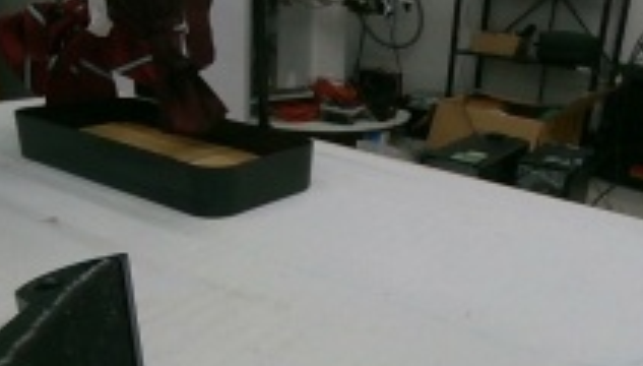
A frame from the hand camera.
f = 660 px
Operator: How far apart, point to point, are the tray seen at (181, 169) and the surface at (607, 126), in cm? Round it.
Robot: It's about 267 cm.
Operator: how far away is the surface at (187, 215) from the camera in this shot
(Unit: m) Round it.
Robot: Roughly 0.38 m from the viewpoint.
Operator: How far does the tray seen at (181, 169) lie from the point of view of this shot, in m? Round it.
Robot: It's about 0.38 m away.
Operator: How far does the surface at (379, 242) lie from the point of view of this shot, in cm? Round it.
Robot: Maybe 35 cm.
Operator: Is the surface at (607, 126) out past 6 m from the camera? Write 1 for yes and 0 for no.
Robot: 0
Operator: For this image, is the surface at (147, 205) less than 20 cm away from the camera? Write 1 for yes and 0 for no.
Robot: 0
